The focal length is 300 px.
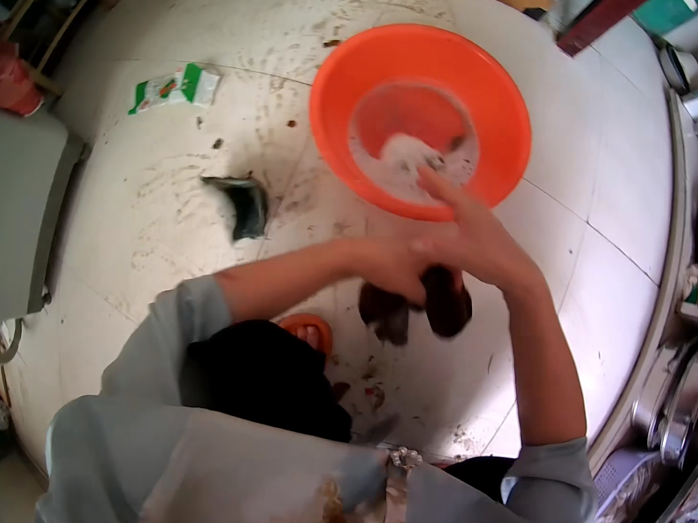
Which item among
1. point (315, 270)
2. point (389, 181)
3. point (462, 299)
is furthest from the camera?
point (389, 181)

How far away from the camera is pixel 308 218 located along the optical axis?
0.504m

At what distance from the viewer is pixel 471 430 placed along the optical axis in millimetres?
509

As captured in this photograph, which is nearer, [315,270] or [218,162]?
[315,270]

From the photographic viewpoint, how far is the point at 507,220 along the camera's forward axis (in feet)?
1.715

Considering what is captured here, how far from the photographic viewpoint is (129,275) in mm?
520

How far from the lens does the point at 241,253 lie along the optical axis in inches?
20.38

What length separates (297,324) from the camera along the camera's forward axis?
497 mm

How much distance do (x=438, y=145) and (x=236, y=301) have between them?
0.451 meters

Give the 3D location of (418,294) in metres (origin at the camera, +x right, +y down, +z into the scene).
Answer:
(0.073, 0.035, 0.302)

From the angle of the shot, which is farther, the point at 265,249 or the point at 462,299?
the point at 265,249

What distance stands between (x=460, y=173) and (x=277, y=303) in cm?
39.3

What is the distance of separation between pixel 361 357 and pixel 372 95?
1.610 ft

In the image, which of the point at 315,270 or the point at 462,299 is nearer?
the point at 315,270

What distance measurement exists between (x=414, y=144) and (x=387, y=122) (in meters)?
0.082

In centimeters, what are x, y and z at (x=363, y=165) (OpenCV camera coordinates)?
(2.4, -16.5, 48.7)

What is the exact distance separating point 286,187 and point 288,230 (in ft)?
0.251

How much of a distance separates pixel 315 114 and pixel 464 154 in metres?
0.276

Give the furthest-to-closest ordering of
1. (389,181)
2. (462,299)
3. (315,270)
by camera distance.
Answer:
(389,181) → (462,299) → (315,270)

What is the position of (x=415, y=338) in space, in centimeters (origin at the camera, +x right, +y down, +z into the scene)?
(11.9, 13.7, 50.7)

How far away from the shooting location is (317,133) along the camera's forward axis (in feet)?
1.243

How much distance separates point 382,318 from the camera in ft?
1.222

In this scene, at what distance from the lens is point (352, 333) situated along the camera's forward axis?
509 millimetres
